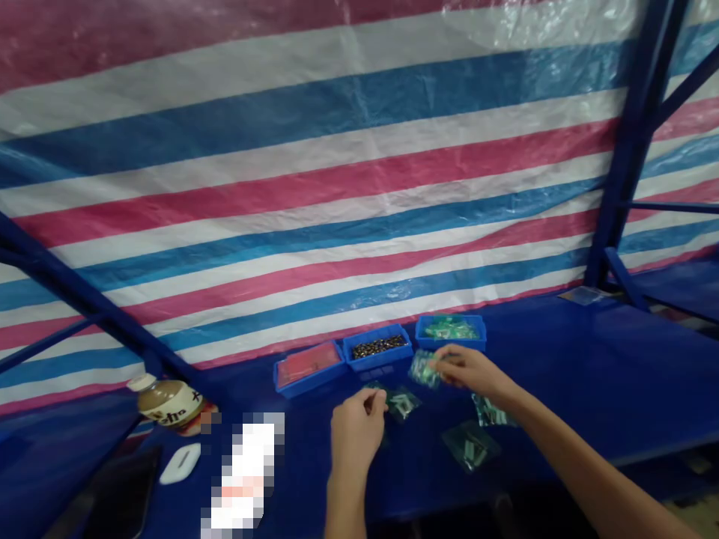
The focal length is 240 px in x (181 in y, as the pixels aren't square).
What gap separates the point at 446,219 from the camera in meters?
0.512

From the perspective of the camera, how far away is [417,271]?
637 mm

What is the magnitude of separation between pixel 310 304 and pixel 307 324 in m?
0.075

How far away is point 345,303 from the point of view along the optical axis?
2.207 ft

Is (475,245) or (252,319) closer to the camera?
(475,245)

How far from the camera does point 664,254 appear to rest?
0.590m

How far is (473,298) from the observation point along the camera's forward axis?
0.629 m

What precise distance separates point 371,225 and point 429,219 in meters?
0.132

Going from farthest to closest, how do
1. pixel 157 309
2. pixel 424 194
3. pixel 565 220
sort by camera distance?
pixel 157 309
pixel 565 220
pixel 424 194

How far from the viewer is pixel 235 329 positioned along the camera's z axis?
66.3 cm

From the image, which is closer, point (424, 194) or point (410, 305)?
point (424, 194)

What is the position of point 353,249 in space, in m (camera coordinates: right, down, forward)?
(-0.012, -0.063, 0.565)

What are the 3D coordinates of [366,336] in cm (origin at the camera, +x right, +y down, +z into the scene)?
(1.9, 22.0, 57.9)

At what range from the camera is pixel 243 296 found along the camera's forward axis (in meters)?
0.626

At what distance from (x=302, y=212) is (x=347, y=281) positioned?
0.265 meters

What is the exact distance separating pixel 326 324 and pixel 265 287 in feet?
0.694

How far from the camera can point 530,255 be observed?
1.909 feet

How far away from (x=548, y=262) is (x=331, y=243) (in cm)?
55.4

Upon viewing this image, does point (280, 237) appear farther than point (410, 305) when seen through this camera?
No

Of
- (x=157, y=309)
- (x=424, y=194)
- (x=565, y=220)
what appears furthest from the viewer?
(x=157, y=309)

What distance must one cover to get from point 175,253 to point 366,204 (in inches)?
16.89

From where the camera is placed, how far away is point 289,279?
62.1 centimetres

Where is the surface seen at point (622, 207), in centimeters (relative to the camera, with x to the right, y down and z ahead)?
(59.1, -18.3, 48.2)
